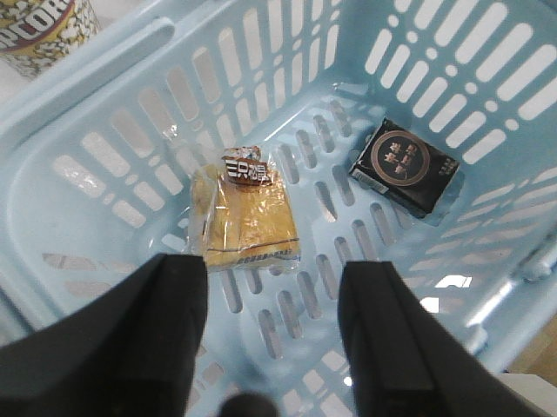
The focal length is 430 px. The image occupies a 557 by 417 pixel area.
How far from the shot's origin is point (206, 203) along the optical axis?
0.29m

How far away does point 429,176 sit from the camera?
0.35m

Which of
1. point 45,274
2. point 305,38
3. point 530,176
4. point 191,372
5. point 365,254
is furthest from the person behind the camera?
point 365,254

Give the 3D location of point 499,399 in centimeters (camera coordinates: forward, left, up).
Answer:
(6.7, -3.4, -3.3)

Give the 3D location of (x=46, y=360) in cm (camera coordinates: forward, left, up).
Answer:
(6.7, 3.6, -2.7)

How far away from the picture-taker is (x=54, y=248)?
22.0 centimetres

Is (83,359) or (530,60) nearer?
(83,359)

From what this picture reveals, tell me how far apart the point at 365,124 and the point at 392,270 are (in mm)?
295

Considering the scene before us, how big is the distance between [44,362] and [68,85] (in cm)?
16.3

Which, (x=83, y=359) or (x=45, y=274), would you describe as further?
(x=45, y=274)

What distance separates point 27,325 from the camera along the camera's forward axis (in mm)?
167

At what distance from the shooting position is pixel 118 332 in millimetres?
79

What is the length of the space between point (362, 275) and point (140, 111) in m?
0.19

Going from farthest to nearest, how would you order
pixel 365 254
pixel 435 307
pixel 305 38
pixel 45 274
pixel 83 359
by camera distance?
pixel 365 254
pixel 305 38
pixel 435 307
pixel 45 274
pixel 83 359

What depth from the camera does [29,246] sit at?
195 mm

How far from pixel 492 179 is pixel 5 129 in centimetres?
31.9

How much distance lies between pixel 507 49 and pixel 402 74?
0.09 meters

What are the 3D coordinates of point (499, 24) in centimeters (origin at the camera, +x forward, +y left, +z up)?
(25.8, -13.2, 9.9)

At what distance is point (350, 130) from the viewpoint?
15.18 inches

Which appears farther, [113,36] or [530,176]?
[530,176]

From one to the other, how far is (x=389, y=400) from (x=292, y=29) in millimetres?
282

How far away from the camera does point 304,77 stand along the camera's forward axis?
37.3cm

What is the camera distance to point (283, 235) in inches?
12.27
